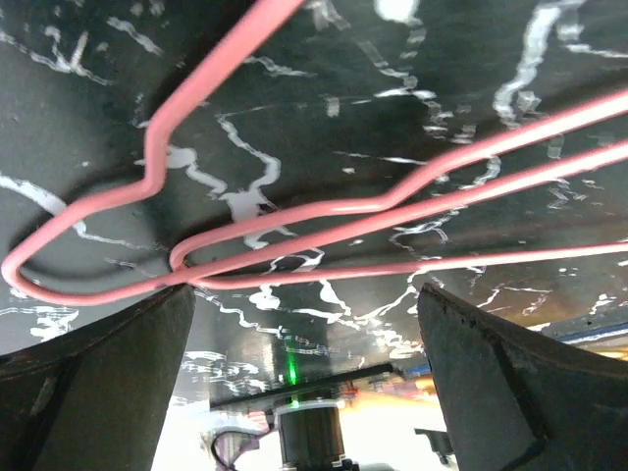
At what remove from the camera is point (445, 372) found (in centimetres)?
11.5

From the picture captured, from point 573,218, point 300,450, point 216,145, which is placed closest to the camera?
point 216,145

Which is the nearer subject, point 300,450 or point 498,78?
point 498,78

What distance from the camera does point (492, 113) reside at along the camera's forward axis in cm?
8.9

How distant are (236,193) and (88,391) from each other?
56 mm

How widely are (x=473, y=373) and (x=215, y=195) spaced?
0.08 metres

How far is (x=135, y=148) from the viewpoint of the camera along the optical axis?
0.08m

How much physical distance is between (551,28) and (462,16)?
0.75 inches

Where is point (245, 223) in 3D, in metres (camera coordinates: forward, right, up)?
(0.113, -0.018, 0.004)

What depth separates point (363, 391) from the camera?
0.42 metres

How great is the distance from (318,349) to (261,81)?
0.704 feet

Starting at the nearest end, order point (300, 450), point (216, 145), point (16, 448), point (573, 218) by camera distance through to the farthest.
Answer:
point (16, 448), point (216, 145), point (573, 218), point (300, 450)

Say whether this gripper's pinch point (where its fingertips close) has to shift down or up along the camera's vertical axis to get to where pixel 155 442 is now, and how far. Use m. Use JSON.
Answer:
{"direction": "down", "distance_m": 0.043}

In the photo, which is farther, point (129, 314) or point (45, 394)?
point (129, 314)

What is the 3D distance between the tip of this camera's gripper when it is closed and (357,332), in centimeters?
9.7

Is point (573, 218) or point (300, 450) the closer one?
point (573, 218)

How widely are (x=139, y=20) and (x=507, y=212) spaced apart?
120 millimetres

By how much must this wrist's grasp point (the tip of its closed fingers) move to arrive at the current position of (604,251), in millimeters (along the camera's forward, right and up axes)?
(17, 132, 13)

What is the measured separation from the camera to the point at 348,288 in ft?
0.56

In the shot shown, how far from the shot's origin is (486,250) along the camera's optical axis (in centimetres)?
15.4

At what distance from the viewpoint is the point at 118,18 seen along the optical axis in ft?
0.20

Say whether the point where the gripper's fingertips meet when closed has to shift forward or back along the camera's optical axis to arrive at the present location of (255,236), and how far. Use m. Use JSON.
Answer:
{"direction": "back", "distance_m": 0.026}

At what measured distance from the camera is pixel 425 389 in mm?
389

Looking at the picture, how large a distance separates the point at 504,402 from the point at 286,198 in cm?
7.2

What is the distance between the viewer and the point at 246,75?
7.2 centimetres

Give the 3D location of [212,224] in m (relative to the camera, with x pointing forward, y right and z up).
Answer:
(0.114, -0.028, 0.004)

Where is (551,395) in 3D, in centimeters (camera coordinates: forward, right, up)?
(6.6, 4.2, -2.7)
